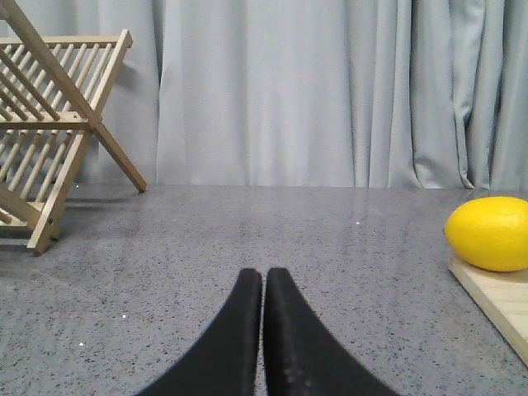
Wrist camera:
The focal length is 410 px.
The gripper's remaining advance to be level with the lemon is 0.210 metres.
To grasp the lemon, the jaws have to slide right.
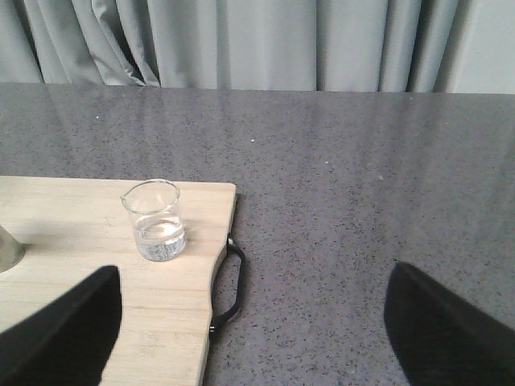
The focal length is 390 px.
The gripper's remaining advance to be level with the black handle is 0.155 metres.
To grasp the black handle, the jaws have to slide left.
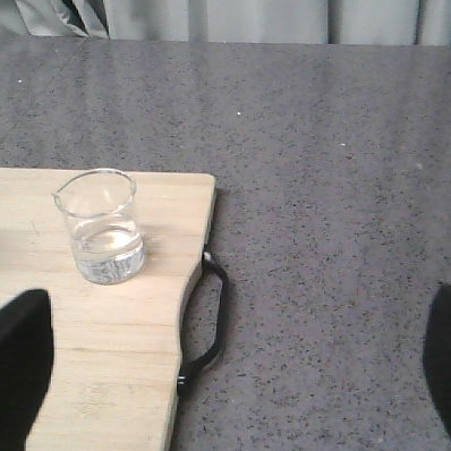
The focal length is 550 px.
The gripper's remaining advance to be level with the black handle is 0.154 metres.
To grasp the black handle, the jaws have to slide left.
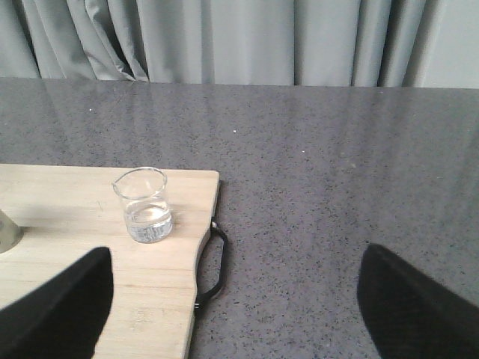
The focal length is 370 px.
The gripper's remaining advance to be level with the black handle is 0.154 metres.
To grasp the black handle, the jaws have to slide left.
